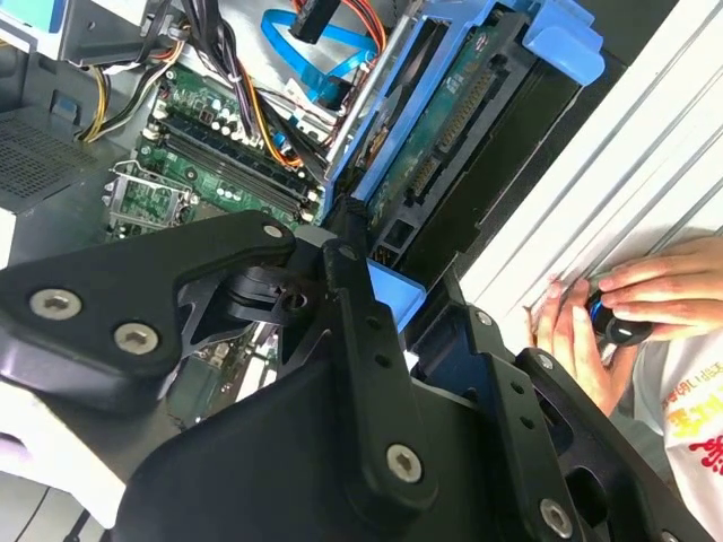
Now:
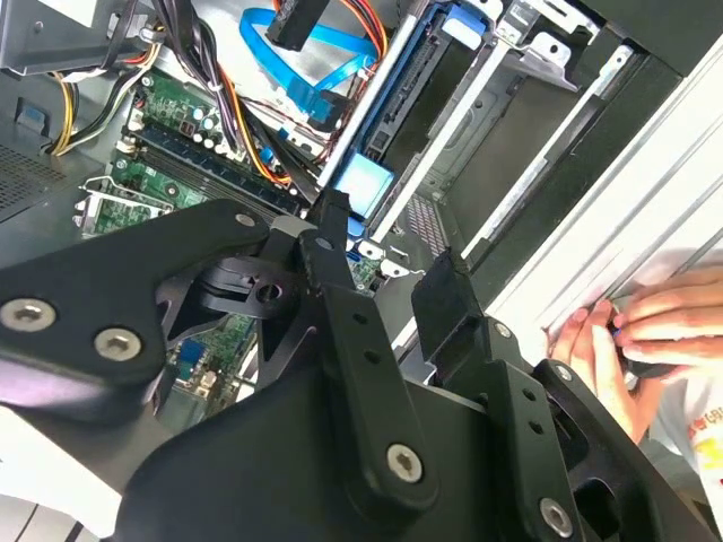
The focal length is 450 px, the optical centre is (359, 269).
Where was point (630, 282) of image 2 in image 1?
[609, 260]
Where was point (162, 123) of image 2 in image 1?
[183, 113]
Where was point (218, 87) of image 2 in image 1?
[237, 79]
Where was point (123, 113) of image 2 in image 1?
[148, 104]
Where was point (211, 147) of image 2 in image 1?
[228, 134]
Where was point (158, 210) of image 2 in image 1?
[178, 192]
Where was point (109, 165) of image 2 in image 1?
[133, 151]
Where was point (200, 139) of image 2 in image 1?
[218, 127]
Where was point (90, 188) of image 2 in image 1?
[118, 170]
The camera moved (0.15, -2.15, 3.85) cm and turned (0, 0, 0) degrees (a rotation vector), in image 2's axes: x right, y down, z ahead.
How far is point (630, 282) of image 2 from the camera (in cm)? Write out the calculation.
Match in image 1: (609, 260)
Lens distortion: small
Corrected for the turn = (609, 260) rotated by (0, 0, 0) degrees = (609, 260)
Shift in y = 260 - 282 = -22 px
Pixels from centre = 260 - 269 = -9 px
Depth = (focal length * move down - pixels from centre * move ahead) / shift = (450 * (-2.15) - (-9) * 3.85) / (-22) = (-967.5 - (-34.65)) / (-22) = -932.85 / (-22) = 42.4 cm
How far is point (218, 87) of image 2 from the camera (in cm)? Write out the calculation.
Match in image 1: (237, 79)
Lens distortion: small
Corrected for the turn = (237, 79) rotated by (0, 0, 0) degrees = (237, 79)
Shift in x = 237 - 218 = 19 px
Pixels from centre = 237 - 359 = -122 px
Depth = (focal length * move right - pixels from centre * move ahead) / shift = (450 * 0.15 - (-122) * 3.85) / 19 = (67.5 - (-469.7)) / 19 = 537.2 / 19 = 28.3 cm
